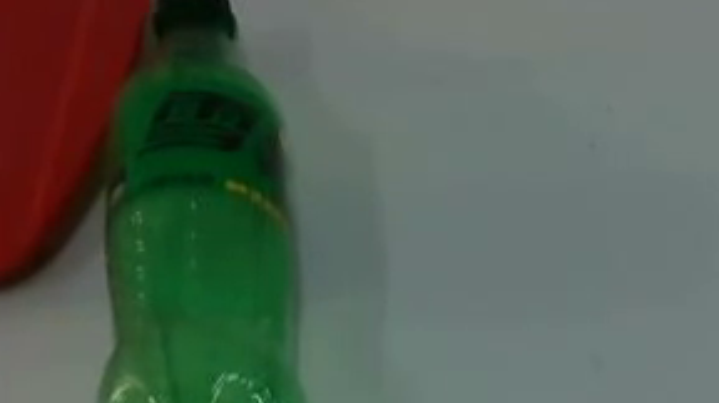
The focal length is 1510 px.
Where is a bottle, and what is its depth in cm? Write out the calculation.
Location: (200, 396)
Edge pixels: (107, 259), (291, 246)
Span in pixels = √((291 − 107)² + (259 − 246)²) = 184 px
Real span ≈ 5.8 cm
Depth = focal length × real span ÷ span in pixels = 1510 × 5.8 ÷ 184 = 47.6 cm
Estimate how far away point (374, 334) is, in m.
0.526
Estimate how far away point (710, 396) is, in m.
0.506
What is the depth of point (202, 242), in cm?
48.1
